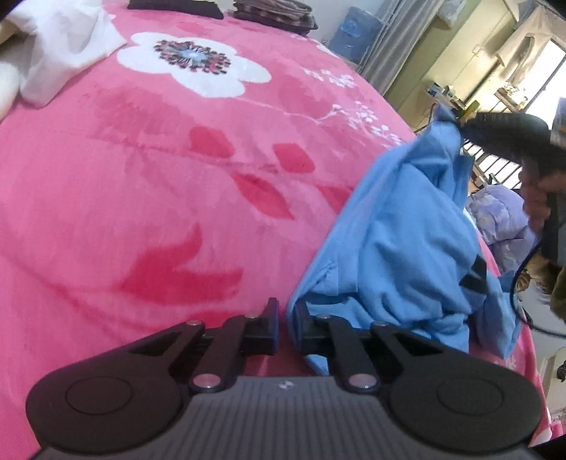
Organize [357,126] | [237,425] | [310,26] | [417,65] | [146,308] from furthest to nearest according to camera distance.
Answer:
[417,65]
[310,26]
[357,126]
[146,308]
[237,425]

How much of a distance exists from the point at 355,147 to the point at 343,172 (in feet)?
0.24

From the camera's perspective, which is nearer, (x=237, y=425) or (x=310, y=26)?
(x=237, y=425)

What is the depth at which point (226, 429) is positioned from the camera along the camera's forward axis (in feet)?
0.15

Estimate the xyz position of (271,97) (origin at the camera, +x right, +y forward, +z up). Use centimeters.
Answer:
(-1.4, 31.6, 19.8)

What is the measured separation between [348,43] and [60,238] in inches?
73.29

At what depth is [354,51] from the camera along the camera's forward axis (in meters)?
1.37

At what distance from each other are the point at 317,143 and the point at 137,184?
20.1cm

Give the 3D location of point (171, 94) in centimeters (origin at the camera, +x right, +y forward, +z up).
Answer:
(-12.3, 24.3, 16.8)

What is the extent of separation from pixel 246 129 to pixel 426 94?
6.419ft

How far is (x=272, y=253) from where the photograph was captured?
185 millimetres

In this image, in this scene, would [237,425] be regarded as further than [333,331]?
No

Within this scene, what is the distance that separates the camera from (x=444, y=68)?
1361 millimetres

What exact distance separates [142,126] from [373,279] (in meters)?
0.23

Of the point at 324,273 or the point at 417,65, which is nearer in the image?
the point at 324,273

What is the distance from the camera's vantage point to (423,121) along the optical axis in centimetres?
176.7

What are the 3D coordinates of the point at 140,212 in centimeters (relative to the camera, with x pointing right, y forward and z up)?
(-9.5, 16.1, 2.2)

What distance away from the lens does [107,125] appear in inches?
7.26

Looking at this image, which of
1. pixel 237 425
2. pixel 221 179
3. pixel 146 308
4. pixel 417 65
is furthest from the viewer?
pixel 417 65

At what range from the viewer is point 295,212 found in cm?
21.3

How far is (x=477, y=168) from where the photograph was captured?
214.3 centimetres

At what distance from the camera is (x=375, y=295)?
0.16 meters

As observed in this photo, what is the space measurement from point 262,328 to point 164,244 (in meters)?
0.10
